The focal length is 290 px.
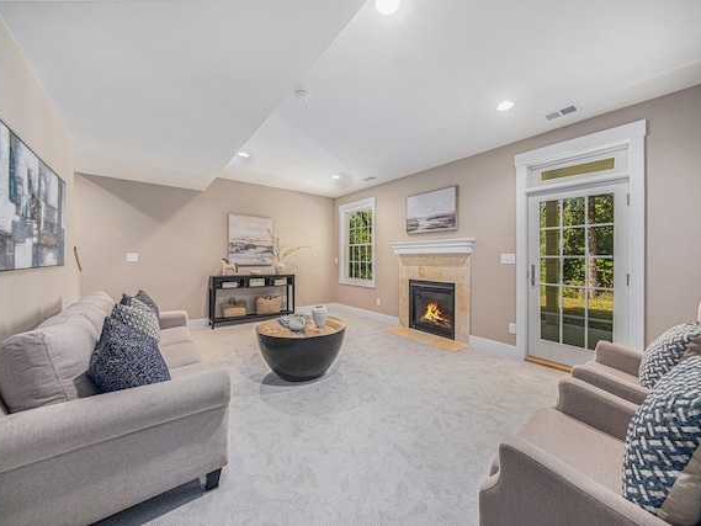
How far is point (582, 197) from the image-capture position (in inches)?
112

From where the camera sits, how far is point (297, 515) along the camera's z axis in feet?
4.33

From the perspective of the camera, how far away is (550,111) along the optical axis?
2624 millimetres

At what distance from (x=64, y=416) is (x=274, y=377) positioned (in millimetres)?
1780

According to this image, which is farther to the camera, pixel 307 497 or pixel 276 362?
pixel 276 362

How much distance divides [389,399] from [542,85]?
280 cm

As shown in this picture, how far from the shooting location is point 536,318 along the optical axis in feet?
10.4

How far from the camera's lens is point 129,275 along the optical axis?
4.39 meters

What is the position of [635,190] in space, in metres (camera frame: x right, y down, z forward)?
(2.53, -0.64, 2.47)

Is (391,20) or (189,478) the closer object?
(189,478)

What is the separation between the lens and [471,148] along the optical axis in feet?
11.5

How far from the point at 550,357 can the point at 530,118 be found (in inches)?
98.9

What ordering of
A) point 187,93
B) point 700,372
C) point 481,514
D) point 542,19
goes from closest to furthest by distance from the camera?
1. point 700,372
2. point 481,514
3. point 542,19
4. point 187,93

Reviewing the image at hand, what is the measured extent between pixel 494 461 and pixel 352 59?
241cm

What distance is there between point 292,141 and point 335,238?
122 inches

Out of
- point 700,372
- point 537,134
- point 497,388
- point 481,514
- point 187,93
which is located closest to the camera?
point 700,372

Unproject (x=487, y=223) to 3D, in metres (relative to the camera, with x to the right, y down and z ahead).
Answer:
(1.74, -0.50, 3.59)

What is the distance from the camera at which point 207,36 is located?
1535 mm

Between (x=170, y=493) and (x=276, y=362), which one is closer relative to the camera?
(x=170, y=493)

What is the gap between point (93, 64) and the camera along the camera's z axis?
178 centimetres

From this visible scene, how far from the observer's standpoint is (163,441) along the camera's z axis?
4.30 feet

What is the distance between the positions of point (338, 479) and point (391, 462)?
0.32 meters

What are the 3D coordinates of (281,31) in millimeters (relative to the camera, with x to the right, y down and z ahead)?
(-349, -1189, 1485)
